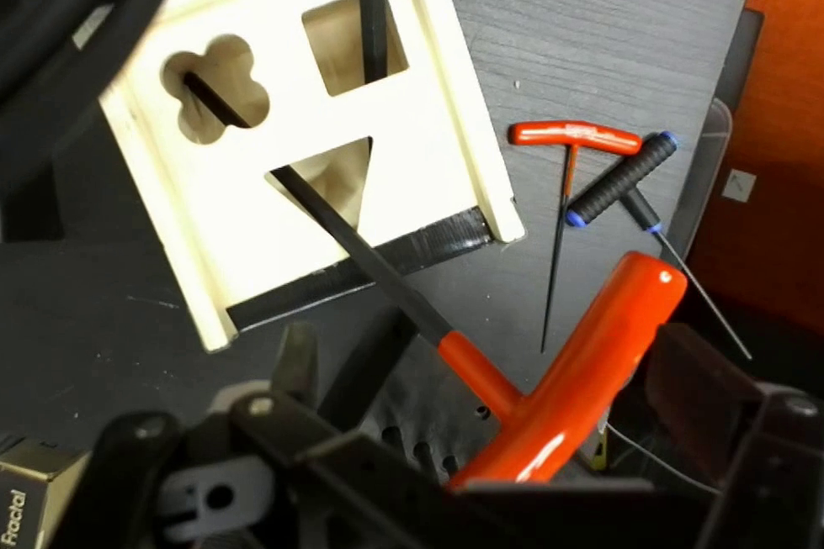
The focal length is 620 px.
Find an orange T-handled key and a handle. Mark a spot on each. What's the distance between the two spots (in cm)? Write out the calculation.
Orange T-handled key: pixel (576, 134), depth ≈ 36.8 cm
Handle: pixel (614, 184), depth ≈ 37.5 cm
Offset across the image ≈ 3.8 cm
Depth offset = 37.5 − 36.8 = 0.7 cm
Total distance = √(offset across the image² + depth offset²) = √(3.8² + 0.7²) = 3.9 cm
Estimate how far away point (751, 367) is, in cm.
76.0
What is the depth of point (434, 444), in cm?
37.1
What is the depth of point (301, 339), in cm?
14.3
